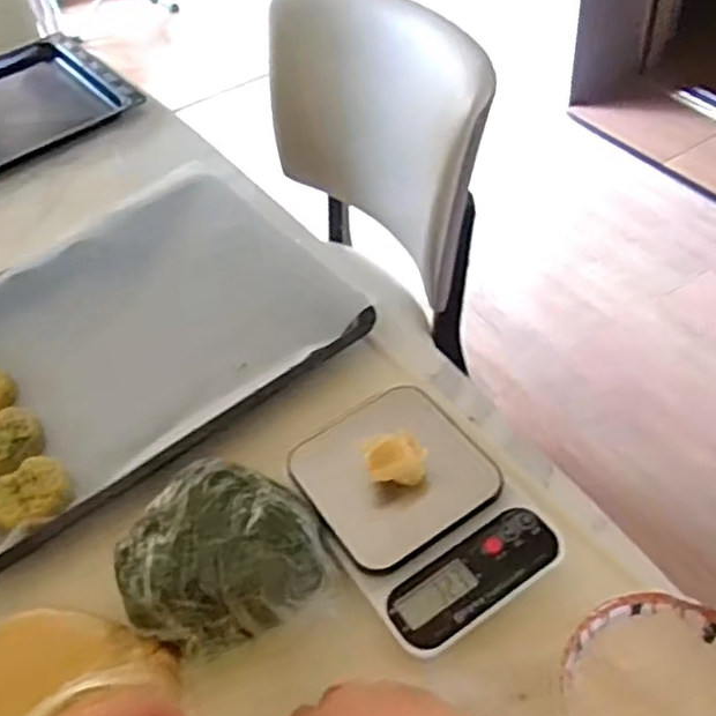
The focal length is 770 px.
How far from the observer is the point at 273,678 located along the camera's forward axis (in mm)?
475

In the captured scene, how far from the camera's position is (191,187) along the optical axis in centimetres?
75.3

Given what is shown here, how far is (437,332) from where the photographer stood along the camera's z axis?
3.693ft

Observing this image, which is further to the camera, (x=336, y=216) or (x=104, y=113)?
(x=336, y=216)

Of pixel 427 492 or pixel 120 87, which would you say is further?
pixel 120 87

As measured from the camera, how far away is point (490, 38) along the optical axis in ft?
7.495

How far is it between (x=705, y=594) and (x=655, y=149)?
140.0cm

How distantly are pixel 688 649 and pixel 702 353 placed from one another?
46.73 inches

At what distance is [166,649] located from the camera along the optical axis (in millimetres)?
497

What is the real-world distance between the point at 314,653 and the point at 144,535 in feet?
0.448

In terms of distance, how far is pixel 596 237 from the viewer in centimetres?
178.9

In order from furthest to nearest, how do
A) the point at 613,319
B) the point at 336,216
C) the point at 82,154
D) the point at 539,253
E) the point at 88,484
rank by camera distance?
the point at 539,253
the point at 613,319
the point at 336,216
the point at 82,154
the point at 88,484

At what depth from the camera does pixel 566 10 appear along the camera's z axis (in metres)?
2.022

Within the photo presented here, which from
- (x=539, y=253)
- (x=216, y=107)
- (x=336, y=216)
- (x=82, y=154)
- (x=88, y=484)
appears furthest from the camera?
(x=216, y=107)

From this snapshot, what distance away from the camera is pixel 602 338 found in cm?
164.6

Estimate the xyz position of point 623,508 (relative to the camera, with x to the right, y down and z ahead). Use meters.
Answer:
(0.444, 0.252, 1.310)

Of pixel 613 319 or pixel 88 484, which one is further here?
pixel 613 319

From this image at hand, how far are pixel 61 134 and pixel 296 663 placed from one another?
0.770 m

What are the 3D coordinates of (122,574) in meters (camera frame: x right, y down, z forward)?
(-0.153, 0.141, 0.504)

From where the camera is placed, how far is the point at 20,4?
55.90 inches

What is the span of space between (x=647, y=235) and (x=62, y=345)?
56.53 inches

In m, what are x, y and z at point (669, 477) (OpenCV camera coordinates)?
(0.549, 0.210, 1.378)

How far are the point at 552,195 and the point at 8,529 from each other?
1.644 meters
